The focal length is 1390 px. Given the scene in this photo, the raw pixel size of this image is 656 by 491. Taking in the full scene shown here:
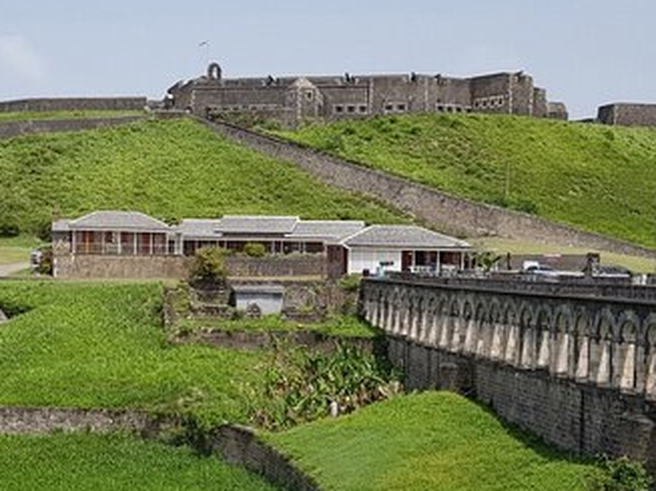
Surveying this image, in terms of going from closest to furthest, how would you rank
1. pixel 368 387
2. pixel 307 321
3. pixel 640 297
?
1. pixel 640 297
2. pixel 368 387
3. pixel 307 321

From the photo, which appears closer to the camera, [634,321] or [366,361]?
[634,321]

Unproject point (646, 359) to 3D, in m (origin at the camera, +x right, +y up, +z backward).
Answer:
(6.85, -2.47, -30.26)

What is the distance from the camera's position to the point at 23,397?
49057 mm

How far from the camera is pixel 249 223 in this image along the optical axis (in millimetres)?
75583

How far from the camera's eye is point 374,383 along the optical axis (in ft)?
167

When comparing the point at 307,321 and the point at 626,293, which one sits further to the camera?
the point at 307,321

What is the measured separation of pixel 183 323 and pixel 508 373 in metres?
22.8

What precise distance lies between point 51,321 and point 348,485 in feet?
97.5

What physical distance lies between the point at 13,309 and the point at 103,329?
292 inches

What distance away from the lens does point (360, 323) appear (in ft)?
199

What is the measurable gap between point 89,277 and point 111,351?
18984mm

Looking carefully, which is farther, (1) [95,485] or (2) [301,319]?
(2) [301,319]

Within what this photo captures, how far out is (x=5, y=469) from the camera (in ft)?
139

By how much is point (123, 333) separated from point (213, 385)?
10.2 metres

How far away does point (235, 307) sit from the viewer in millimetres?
64792

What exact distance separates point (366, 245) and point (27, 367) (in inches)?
805

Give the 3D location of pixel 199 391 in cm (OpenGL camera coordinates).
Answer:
(-452, -516, -4859)

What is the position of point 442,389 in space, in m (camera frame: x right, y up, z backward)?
(3.56, -4.51, -43.39)

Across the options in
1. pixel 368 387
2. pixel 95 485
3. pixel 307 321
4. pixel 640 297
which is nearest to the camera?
pixel 640 297

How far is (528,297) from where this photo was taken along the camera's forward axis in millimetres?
37916

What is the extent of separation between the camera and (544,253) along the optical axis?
261 feet

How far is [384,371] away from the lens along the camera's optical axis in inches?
2072
